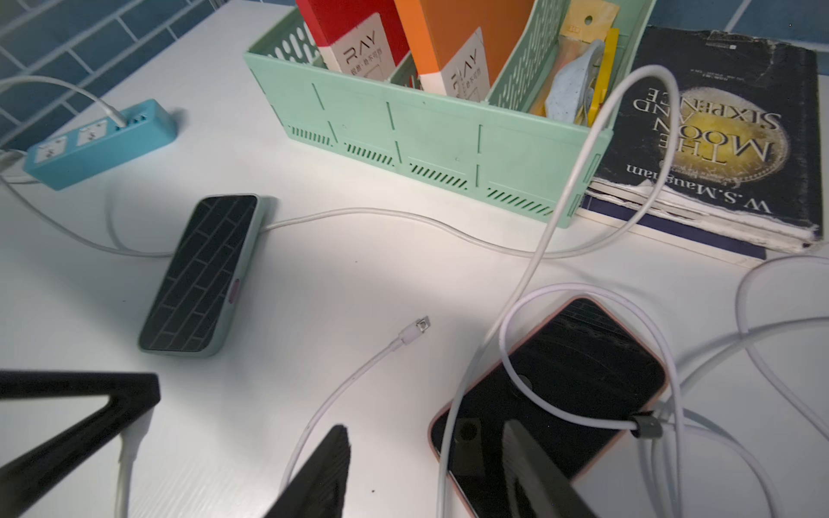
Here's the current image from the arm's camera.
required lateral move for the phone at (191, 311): Left.
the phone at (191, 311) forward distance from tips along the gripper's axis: 0.143 metres.
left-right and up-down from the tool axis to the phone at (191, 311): Left 0.196 metres and down 0.054 metres.
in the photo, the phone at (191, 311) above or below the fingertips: Above.
